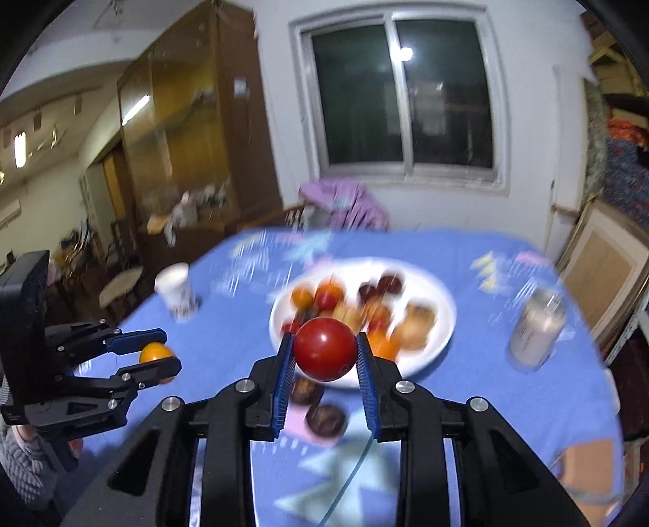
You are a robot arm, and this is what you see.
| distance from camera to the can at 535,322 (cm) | 20.6 |
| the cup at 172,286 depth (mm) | 378 |
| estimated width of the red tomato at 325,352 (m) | 0.029 |
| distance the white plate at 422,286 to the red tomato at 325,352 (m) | 0.315 |
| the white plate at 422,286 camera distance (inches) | 14.9 |
